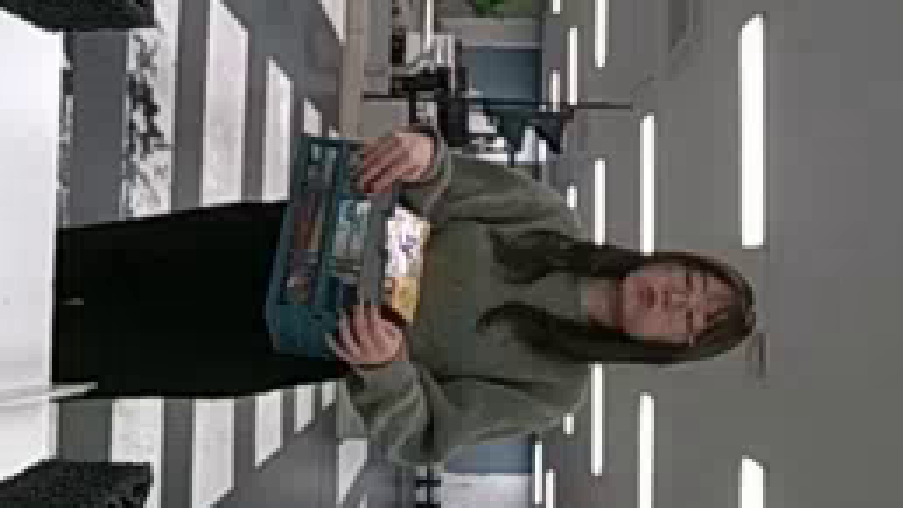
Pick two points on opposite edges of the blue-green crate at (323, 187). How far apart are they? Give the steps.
Actual size ≈ 32.6 cm
Edge pixels: (316, 354), (351, 143)
Size in the image = √((351 - 316)² + (354 - 143)²) = 214 px
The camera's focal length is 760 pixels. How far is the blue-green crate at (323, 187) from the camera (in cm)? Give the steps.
Distance = focal length × actual size / size in the image = 760 × 32.6 / 214 = 115.8 cm
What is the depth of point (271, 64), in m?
4.219
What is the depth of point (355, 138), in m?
6.736
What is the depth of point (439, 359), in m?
1.365
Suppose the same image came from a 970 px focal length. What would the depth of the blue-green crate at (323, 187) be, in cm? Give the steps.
Distance = focal length × actual size / size in the image = 970 × 32.6 / 214 = 147.8 cm
